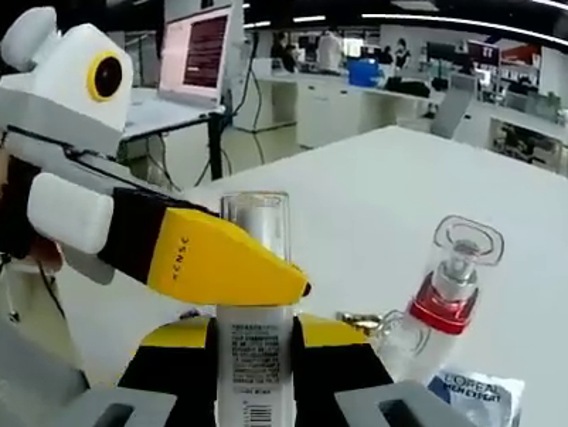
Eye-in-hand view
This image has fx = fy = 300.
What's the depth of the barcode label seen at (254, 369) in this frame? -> 9.9 cm.
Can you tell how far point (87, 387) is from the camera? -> 19.4 cm.
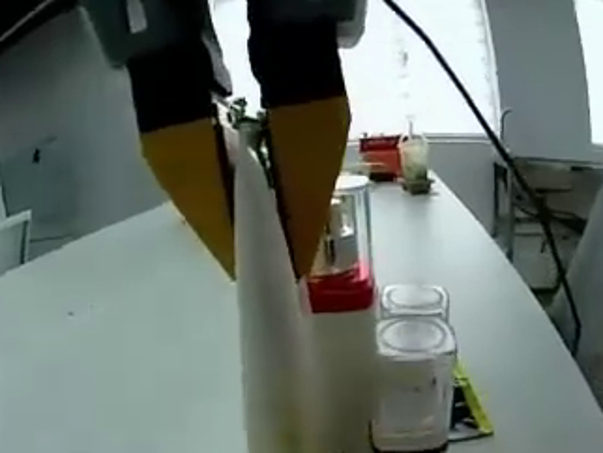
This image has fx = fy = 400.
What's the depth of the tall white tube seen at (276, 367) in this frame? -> 10.0 cm.
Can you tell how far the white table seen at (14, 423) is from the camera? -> 25.2 cm.
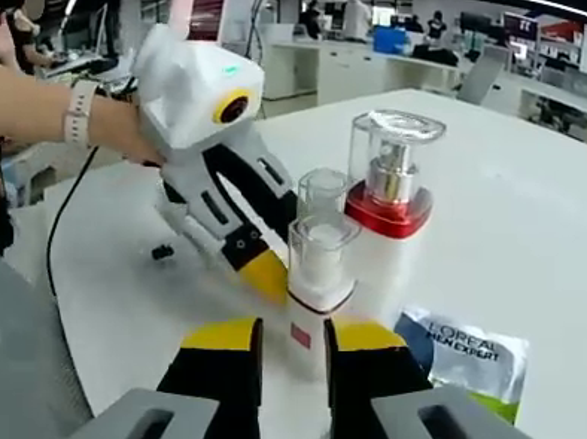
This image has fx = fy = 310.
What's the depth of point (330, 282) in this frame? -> 14.6 cm.
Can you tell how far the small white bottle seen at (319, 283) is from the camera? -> 14.5 cm.
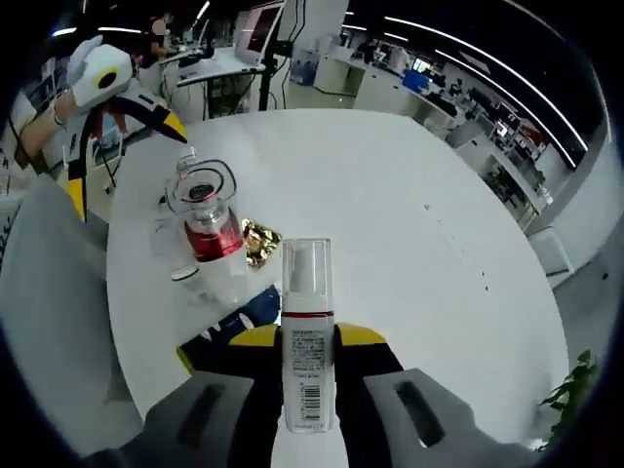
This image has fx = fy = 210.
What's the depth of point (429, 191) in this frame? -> 44.1 cm.
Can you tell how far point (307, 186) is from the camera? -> 35.6 cm.
